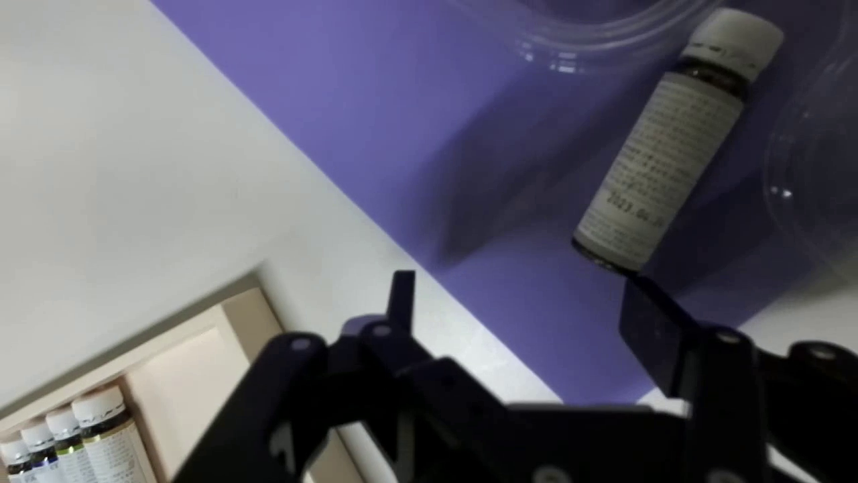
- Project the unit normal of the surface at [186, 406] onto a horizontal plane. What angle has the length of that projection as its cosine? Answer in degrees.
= 90
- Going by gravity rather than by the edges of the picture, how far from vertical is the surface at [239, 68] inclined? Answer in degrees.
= 90
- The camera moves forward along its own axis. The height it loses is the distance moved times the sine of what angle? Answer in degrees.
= 68
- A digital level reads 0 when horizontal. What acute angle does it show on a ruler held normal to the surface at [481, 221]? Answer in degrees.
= 90
